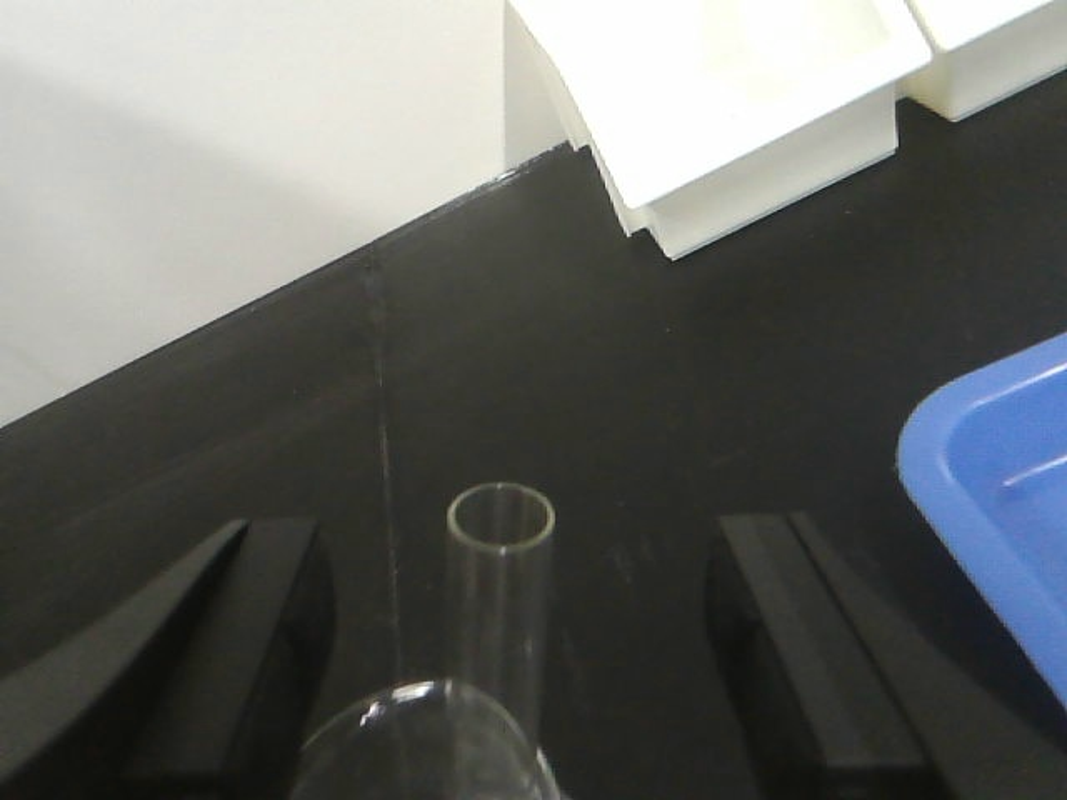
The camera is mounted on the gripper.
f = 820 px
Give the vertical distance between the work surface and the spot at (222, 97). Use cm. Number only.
14.0
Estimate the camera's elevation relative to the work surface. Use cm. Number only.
25.3
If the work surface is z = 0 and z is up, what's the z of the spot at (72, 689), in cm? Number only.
20.8
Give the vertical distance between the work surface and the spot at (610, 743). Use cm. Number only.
0.0
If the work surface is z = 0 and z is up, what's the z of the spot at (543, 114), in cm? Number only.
2.5
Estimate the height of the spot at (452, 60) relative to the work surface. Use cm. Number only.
9.1
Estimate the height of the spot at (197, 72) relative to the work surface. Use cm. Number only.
16.0
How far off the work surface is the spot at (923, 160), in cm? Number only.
0.0
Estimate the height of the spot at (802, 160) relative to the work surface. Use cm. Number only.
2.3
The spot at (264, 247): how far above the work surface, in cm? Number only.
3.4
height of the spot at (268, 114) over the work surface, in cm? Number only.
11.7
